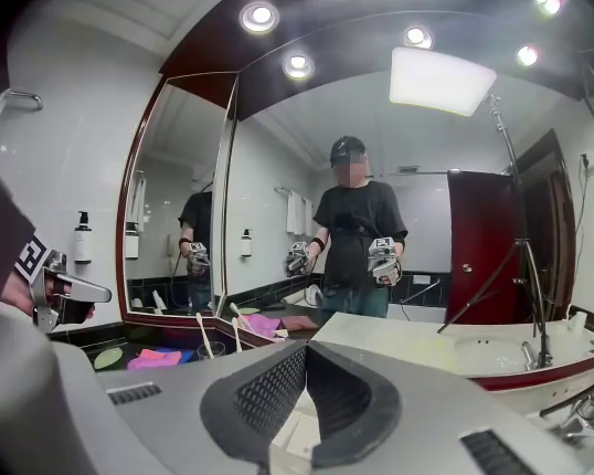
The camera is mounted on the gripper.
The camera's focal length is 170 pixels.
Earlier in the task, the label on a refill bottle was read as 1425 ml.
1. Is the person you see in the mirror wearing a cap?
Yes, the person is wearing a dark cap.
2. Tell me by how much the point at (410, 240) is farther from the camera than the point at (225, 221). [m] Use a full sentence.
The camera's distance to the point at (410, 240) is greater than its distance to the point at (225, 221) by 1.06 m.
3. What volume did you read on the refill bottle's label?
1425 ml
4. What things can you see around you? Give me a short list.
Mirrors, ceiling lights, pump bottle, pink cloth, glass, tripod stand, dark red door
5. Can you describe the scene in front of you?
I'm in a bathroom facing large mirrors with dark red frames, under round ceiling lights. The mirror shows a person in a dark T-shirt and cap with a gripper device on each hand, along with a light on a tripod stand. Below the mirrors are a pink and purple cloth and a glass with a thin stick-like item in it.
